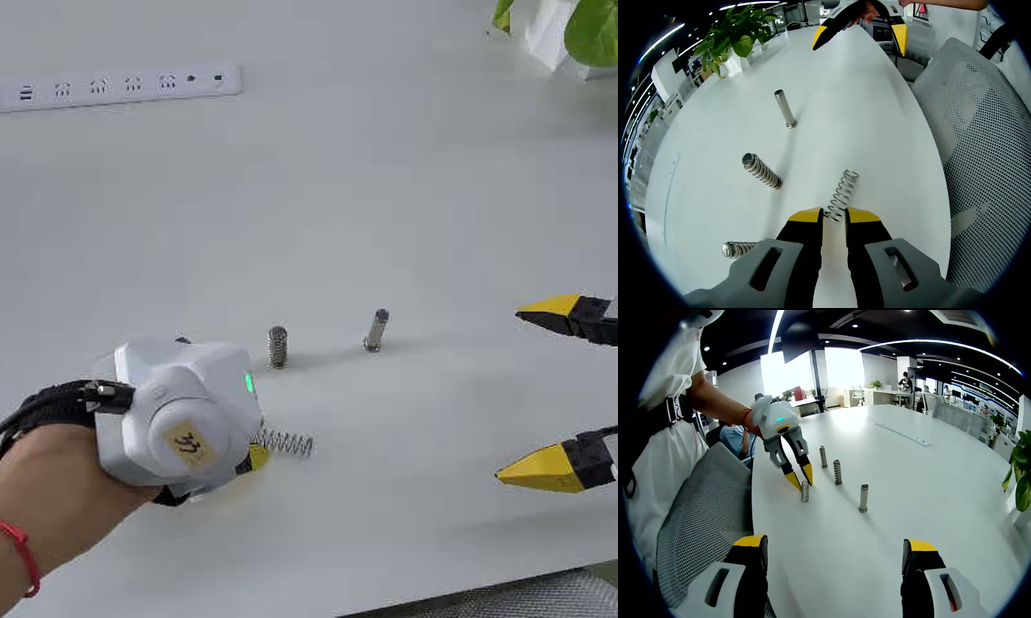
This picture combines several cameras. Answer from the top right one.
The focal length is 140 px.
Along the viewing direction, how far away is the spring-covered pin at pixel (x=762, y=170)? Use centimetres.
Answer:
about 10.8 centimetres
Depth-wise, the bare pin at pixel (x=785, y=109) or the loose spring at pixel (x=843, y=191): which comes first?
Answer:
the loose spring
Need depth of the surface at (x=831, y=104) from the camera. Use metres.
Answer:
about 0.206 metres
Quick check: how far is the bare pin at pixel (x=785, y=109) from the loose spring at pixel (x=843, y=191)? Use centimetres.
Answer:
about 11.8 centimetres
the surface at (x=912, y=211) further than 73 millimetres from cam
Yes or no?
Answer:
yes
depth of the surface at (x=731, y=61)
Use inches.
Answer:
about 13.3 inches
